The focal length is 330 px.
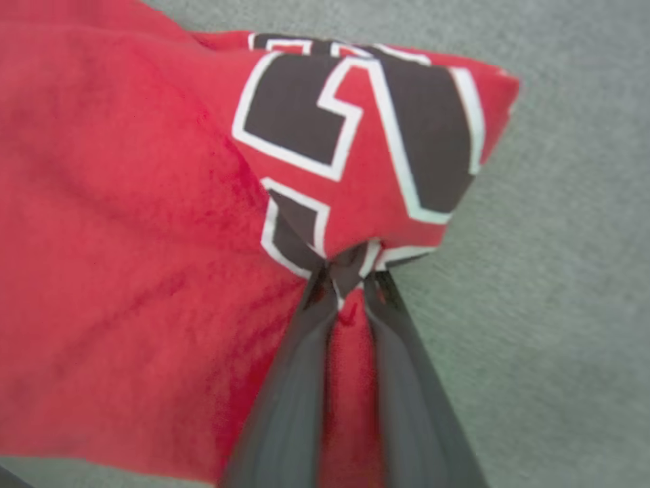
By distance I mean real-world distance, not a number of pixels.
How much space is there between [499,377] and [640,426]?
0.207ft

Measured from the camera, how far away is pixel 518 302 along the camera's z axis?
0.383ft

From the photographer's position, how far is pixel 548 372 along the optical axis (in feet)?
0.386

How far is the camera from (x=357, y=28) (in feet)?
0.385

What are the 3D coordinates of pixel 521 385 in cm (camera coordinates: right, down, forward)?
(7.3, 5.3, 11.8)

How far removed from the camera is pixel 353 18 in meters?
0.117

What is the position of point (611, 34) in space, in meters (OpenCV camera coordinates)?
(0.111, -0.082, 0.117)

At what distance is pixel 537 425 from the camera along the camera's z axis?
11.9 centimetres

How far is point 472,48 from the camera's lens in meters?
0.117

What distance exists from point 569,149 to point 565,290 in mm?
52

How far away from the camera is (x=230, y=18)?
0.118 meters

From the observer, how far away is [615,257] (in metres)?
0.115

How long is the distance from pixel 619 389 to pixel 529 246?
67 millimetres

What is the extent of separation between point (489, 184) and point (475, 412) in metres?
0.084

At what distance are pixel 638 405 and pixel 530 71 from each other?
0.135m

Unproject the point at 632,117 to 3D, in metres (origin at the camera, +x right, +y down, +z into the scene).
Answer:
(0.118, -0.048, 0.116)

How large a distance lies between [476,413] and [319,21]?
0.507ft

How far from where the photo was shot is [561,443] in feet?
0.392
